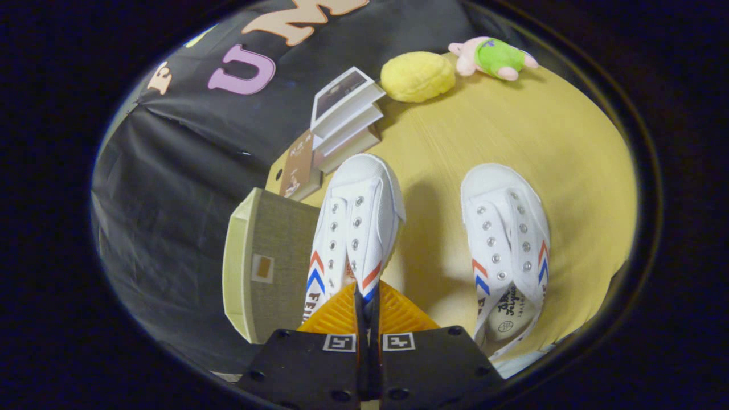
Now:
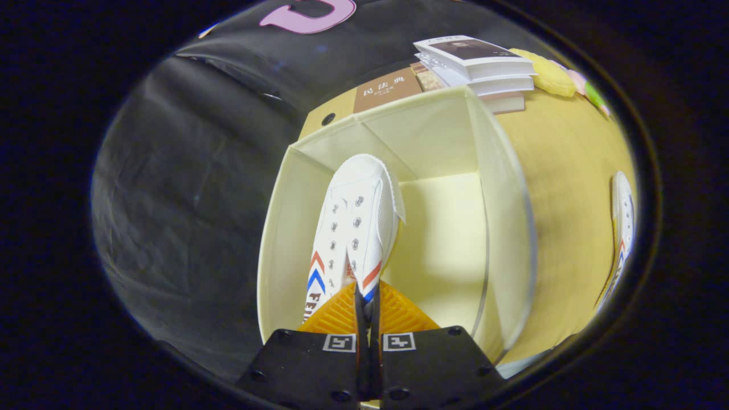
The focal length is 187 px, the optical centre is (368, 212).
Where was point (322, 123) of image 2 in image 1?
[276, 178]
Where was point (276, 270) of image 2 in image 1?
[231, 275]
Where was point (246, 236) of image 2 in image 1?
hidden
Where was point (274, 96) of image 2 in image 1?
[244, 154]
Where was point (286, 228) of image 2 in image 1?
[235, 255]
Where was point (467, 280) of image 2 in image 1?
hidden
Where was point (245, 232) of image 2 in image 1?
hidden
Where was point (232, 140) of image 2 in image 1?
[218, 196]
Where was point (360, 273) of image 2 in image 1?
moved
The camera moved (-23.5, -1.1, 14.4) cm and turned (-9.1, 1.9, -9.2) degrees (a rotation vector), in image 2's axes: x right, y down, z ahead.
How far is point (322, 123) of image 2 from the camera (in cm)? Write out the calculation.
Same point in image 1: (276, 178)
Lens distortion: too large to triangulate
Depth by eye: about 54.9 cm
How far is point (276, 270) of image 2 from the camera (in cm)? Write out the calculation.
Same point in image 1: (231, 275)
Lens distortion: too large to triangulate
Depth by eye: about 17.3 cm
